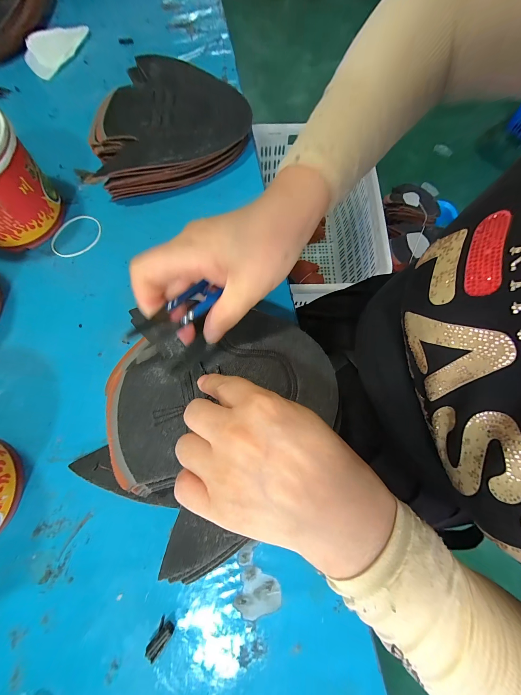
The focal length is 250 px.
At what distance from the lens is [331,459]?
0.446 ft

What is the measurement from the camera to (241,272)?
163mm

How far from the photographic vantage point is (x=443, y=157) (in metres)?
1.289

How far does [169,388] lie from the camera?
209 millimetres

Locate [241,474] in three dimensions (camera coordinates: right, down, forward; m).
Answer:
(-0.010, 0.067, 0.133)

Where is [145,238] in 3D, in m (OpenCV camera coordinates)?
(-0.139, -0.131, 0.307)

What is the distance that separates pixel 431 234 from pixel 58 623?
109.3cm

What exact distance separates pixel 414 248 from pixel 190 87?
0.739 metres

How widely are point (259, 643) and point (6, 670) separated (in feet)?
0.623

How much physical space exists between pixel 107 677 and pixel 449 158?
6.415ft

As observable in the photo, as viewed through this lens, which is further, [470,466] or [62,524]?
[62,524]

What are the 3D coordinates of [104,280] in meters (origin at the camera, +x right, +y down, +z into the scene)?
(-0.174, -0.075, 0.285)

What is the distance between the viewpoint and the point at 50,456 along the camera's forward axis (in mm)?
232

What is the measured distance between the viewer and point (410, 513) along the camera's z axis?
0.444ft

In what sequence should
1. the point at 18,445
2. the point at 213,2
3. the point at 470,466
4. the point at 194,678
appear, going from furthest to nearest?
the point at 213,2
the point at 18,445
the point at 194,678
the point at 470,466

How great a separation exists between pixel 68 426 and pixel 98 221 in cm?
23.6

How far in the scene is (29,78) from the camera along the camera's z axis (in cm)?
37.9

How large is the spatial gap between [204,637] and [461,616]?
184 mm

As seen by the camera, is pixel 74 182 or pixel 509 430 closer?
pixel 509 430

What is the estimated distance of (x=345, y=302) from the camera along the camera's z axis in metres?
0.394

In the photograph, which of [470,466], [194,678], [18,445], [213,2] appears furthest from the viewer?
[213,2]

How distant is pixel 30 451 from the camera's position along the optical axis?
0.761 ft

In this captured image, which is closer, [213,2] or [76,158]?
[76,158]
